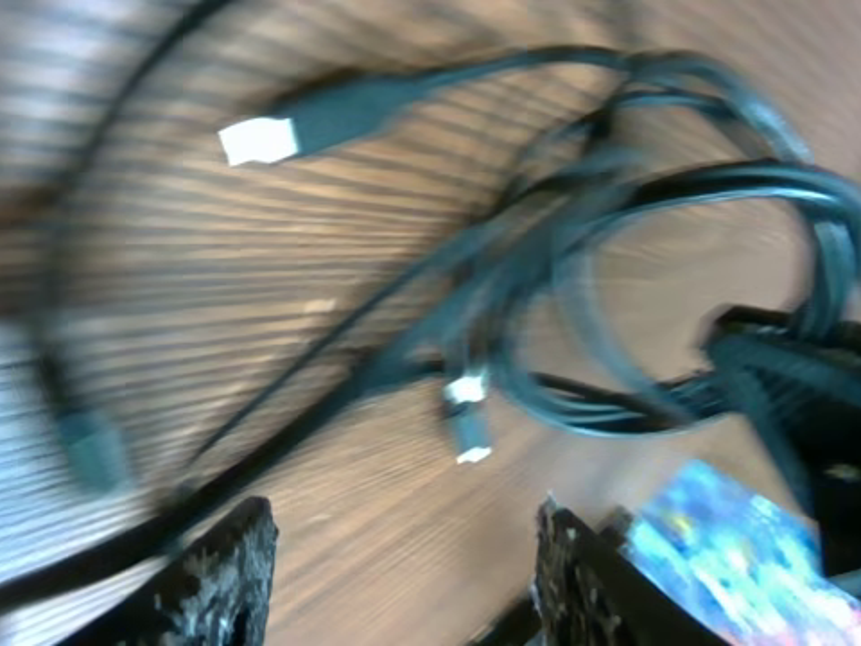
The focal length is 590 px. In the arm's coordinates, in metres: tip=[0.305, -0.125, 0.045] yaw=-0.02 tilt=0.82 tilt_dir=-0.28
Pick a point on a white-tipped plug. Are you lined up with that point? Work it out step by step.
White-tipped plug: at (260, 139)
Where the gripper would land if it went straight down: (219, 366)
Gap right in the picture ~ 0.018 m
Gap up in the picture ~ 0.045 m
Picture right, in the arm's axes = (cos(yaw), sin(yaw)) = (cos(-0.02), sin(-0.02)) = (1.000, -0.020)
Picture up, in the arm's axes = (-sin(yaw), cos(yaw)) = (0.020, 1.000)
Move = gap right * picture right + gap up * picture up = 0.018 * (1.000, -0.020) + 0.045 * (0.020, 1.000) = (0.019, 0.045) m
New position = tip + move = (0.305, -0.125) + (0.019, 0.045) = (0.324, -0.080) m
Distance to move = sqrt(0.019**2 + 0.045**2) = 0.049 m
Lined up (within 0.02 m)? 0.049 >= 0.02, so no
